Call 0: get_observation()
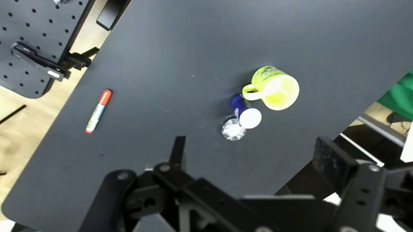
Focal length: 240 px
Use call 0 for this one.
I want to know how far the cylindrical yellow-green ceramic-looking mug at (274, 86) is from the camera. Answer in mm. 579
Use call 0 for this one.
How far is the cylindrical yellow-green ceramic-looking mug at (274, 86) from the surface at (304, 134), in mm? 247
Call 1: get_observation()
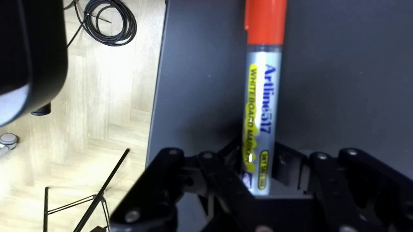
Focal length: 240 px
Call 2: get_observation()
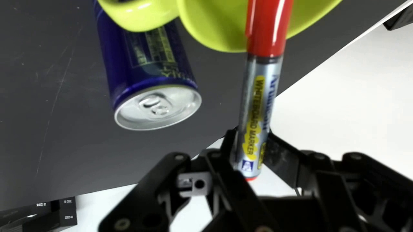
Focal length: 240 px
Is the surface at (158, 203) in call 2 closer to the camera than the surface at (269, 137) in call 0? yes
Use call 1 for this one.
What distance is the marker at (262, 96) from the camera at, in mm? 126
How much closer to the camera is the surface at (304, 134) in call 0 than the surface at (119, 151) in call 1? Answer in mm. 327
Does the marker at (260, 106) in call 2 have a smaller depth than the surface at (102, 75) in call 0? yes
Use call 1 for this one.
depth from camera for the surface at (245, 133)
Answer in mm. 137
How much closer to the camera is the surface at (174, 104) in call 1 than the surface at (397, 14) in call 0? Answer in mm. 456
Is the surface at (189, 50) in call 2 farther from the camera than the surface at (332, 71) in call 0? no
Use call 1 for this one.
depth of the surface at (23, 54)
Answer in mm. 88
